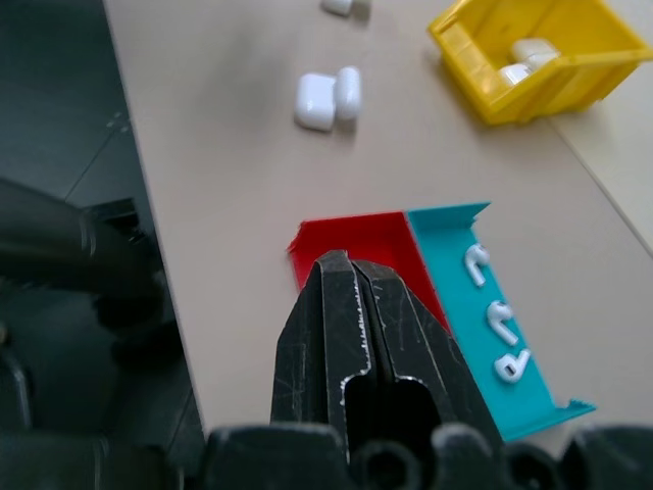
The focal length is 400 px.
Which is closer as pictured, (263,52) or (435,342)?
(435,342)

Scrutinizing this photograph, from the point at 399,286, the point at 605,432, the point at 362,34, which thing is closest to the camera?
the point at 605,432

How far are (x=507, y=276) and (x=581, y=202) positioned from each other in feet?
0.399

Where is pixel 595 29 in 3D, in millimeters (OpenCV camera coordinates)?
(268, -211, 393)

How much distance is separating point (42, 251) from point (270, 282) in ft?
0.900

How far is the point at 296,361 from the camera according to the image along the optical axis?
0.062m

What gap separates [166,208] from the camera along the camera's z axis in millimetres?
263

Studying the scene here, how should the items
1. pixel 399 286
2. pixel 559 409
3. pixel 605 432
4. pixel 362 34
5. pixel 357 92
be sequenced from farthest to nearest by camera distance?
pixel 362 34 > pixel 357 92 > pixel 559 409 > pixel 399 286 > pixel 605 432

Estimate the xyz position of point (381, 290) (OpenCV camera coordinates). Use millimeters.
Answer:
(11, 8, 73)

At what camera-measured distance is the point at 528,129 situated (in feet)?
1.242

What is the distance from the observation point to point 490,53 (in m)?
0.425

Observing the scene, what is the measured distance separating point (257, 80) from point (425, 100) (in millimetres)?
152

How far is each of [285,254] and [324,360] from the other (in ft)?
0.667

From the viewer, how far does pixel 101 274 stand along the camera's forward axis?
18.58 inches

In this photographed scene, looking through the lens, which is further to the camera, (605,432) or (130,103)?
(130,103)

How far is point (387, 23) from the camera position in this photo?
16.35 inches

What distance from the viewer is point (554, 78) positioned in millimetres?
338

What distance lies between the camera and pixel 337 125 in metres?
0.331

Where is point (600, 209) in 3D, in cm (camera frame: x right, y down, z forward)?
(24.1, -3.0, 34.6)

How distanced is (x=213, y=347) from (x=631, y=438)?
0.208m

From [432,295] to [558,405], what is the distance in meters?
0.104

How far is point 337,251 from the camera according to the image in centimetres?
8.9
